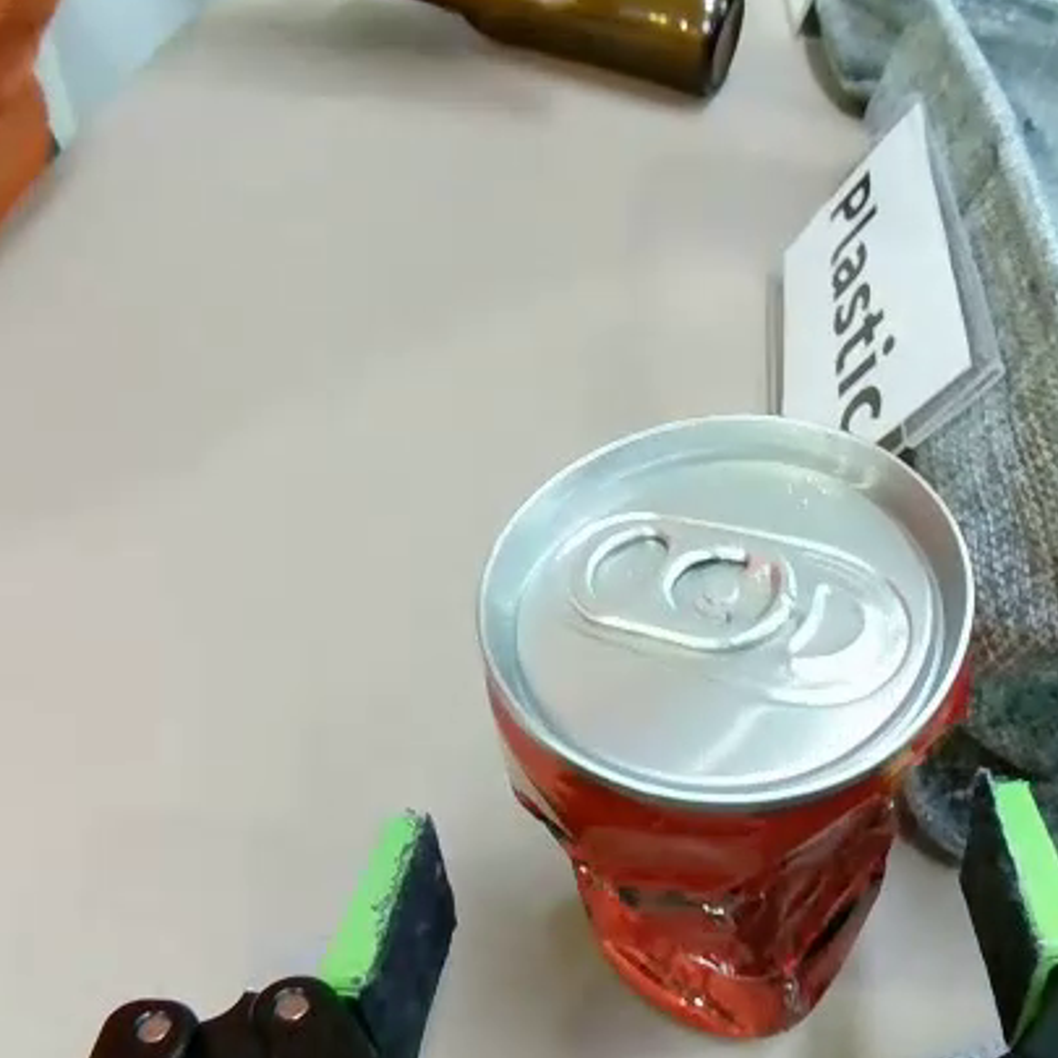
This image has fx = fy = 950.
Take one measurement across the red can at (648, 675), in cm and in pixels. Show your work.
True size ≈ 4.7 cm
Edges: (479, 597), (896, 790)
Size in pixels = √((896 - 479)² + (790 - 597)²) = 459 px
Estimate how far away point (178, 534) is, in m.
0.237
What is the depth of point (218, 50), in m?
0.386
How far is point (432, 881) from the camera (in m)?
0.130
